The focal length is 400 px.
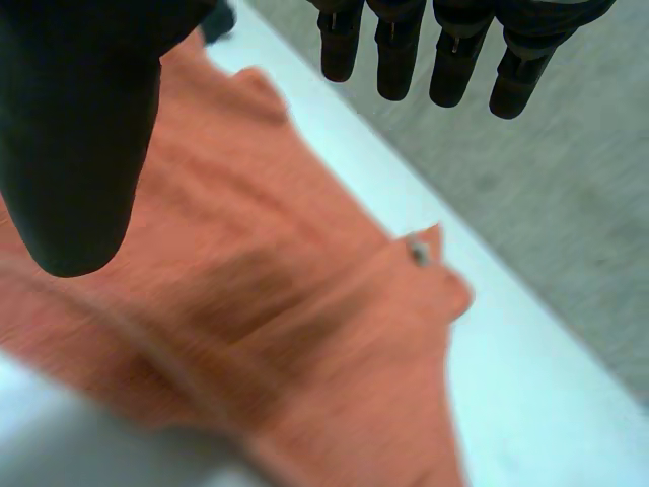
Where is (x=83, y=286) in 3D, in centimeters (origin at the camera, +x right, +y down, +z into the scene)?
(-12.8, 2.5, 21.4)

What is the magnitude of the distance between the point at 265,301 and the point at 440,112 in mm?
518

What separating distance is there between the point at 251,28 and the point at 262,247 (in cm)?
54.9

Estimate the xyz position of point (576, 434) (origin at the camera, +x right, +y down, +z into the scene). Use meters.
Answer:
(0.268, 0.204, 0.415)

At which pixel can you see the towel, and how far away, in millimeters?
[255, 325], 267 millimeters

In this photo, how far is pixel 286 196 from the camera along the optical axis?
0.383m

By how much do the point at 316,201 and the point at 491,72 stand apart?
397mm

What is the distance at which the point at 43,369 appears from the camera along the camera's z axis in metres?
0.178

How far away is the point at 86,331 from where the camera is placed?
20.1cm

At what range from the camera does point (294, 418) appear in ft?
0.771

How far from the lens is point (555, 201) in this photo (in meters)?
0.603

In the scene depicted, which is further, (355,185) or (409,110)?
(409,110)

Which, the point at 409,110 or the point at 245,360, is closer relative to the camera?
the point at 245,360

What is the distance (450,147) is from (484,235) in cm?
15.9

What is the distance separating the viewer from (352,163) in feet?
1.817

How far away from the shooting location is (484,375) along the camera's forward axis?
386mm

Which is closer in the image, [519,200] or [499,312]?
[499,312]

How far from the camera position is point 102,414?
7.07 inches
